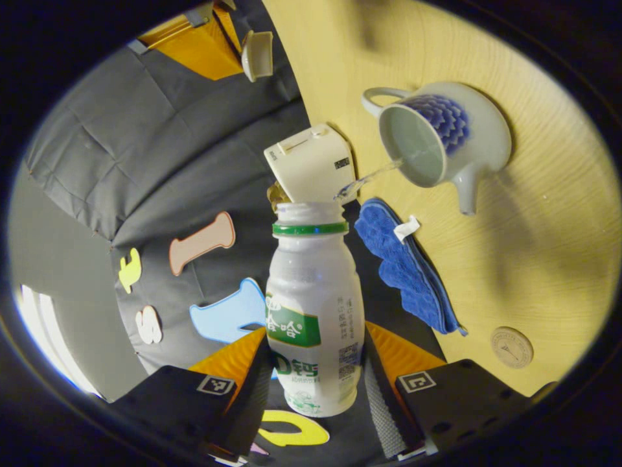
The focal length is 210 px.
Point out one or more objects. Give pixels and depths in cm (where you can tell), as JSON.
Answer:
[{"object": "round coaster", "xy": [512, 347]}, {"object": "open teapot", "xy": [446, 140]}, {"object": "wooden table", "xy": [546, 259]}, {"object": "blue cloth", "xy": [403, 265], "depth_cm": 37.4}, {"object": "white plastic water bottle", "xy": [315, 311]}]

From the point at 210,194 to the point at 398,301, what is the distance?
76.1 cm

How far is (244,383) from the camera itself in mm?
65

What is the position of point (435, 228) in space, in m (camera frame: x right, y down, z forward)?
(0.191, -0.009, 0.277)

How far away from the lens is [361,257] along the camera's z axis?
56.7 centimetres

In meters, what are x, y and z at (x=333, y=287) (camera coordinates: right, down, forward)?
(0.010, 0.027, 0.088)

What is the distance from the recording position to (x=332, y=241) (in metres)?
0.092

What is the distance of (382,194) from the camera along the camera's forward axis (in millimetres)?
405

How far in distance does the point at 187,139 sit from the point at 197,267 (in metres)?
0.496

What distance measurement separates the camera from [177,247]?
678 millimetres

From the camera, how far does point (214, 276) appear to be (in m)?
0.614

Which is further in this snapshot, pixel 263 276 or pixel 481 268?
pixel 263 276

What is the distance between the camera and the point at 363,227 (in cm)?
51.1

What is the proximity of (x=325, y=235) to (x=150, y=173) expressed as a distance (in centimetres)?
79.5

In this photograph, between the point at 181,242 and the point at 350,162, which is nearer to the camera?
the point at 350,162

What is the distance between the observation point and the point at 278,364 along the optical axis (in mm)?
96

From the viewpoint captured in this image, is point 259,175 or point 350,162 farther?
point 259,175

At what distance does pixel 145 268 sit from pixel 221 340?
1.716 ft
